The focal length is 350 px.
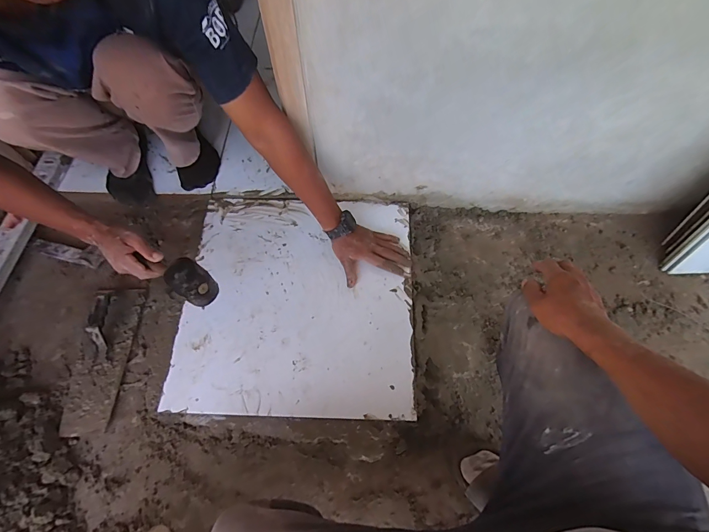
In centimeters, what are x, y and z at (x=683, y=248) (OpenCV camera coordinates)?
(76.1, -4.2, 81.6)

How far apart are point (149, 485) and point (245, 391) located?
0.778 feet

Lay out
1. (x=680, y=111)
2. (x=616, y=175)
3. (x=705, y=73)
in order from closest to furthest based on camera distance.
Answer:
(x=705, y=73)
(x=680, y=111)
(x=616, y=175)

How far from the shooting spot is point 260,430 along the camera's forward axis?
0.68 meters

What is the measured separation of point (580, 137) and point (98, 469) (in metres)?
1.15

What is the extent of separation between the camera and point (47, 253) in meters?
0.85

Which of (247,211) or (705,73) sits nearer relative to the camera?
(705,73)

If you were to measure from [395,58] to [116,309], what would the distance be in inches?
30.18

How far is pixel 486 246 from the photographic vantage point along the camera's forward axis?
2.888ft

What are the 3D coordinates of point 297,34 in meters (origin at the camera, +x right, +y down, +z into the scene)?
(-0.086, -0.347, 0.529)

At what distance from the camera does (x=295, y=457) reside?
67.1cm

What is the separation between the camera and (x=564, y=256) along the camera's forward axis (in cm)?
86.7

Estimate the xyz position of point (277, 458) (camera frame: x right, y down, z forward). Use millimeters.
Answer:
(-147, 368, 672)

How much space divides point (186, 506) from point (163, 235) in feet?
1.91

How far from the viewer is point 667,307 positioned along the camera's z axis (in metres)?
0.81

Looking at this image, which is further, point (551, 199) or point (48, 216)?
point (551, 199)

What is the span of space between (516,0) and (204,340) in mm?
791

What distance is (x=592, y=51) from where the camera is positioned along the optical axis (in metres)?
0.55

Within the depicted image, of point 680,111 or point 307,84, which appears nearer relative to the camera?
point 307,84

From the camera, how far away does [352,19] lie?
50.4 centimetres

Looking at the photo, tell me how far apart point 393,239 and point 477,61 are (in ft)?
1.27

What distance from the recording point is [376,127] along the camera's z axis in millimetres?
682

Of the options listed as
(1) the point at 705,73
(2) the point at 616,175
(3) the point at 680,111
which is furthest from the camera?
(2) the point at 616,175
